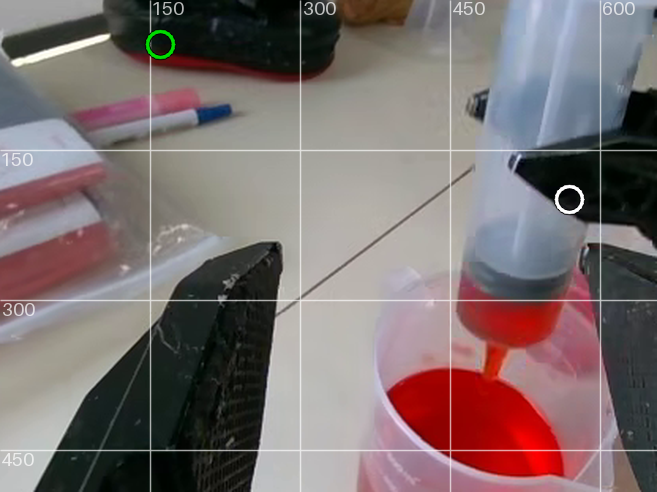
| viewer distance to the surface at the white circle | 6.8 inches |
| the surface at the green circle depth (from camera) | 22.6 inches |
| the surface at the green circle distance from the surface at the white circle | 19.3 inches |
